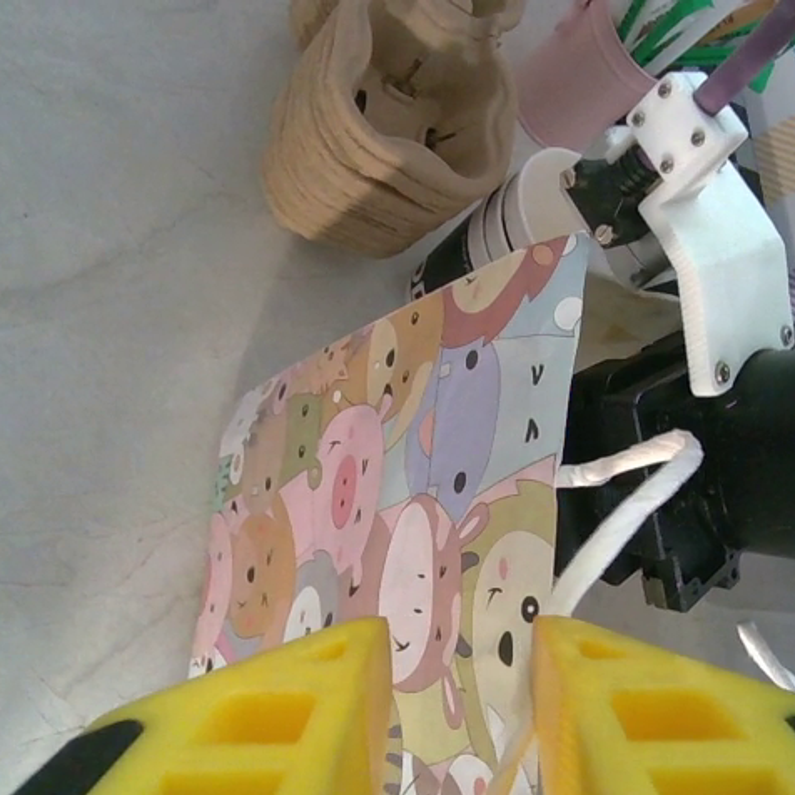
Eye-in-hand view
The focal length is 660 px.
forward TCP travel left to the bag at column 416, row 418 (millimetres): 95
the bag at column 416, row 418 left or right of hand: left
